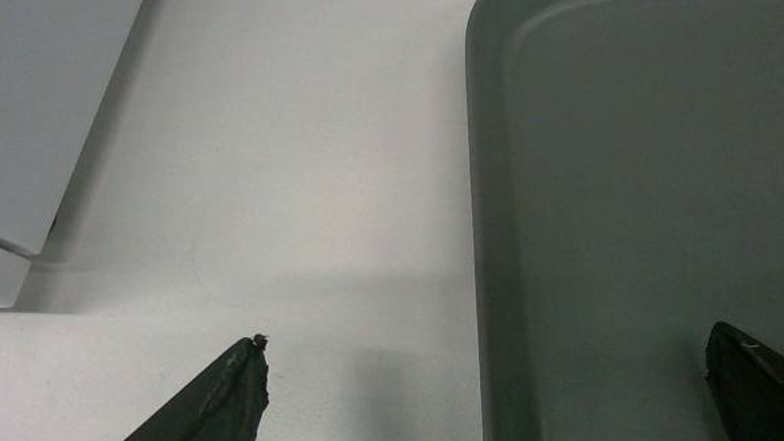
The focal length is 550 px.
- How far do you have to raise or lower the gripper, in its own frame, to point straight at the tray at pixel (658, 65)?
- up by 3.1 cm
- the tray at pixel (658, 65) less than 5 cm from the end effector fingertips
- no
